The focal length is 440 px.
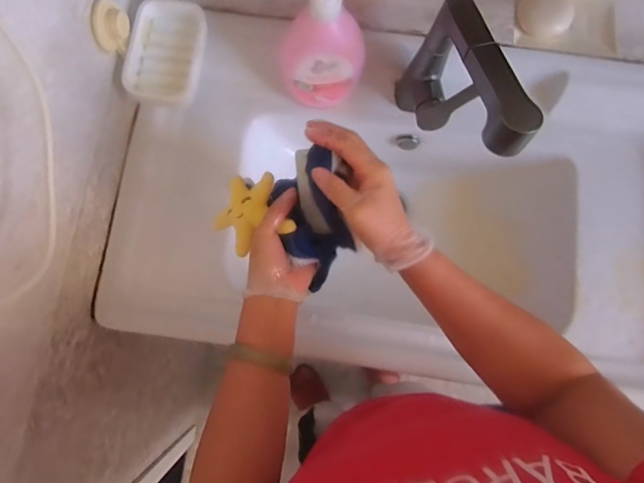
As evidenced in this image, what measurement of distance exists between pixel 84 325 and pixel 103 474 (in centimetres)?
29.6

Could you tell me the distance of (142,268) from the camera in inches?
23.53

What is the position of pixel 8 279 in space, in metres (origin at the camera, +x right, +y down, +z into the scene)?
(-0.299, 0.035, 0.403)

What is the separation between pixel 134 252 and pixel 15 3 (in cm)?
32.6

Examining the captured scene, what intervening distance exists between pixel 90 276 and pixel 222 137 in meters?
0.260

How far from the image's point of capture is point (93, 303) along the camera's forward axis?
1.866 ft

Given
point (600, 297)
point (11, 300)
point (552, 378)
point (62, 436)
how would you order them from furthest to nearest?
point (600, 297)
point (62, 436)
point (11, 300)
point (552, 378)

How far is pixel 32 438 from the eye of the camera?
486 millimetres

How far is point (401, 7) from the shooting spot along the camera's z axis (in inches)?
22.45

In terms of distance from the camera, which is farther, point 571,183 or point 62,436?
point 571,183

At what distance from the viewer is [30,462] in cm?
48.8

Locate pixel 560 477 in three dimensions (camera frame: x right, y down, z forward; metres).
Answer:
(0.139, 0.138, 0.268)

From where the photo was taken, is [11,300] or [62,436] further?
[62,436]

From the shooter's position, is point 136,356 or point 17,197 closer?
point 17,197

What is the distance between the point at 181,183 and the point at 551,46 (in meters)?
0.505

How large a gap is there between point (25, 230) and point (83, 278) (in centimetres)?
13.9

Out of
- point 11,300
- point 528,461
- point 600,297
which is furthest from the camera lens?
point 600,297

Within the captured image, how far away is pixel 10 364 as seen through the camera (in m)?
0.428

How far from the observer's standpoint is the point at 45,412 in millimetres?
501

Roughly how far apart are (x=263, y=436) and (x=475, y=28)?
1.484 ft

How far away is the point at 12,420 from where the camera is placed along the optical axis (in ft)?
1.456

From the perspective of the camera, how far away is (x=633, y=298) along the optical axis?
2.025 feet

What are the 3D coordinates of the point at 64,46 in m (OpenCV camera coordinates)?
(-0.267, -0.202, 0.431)
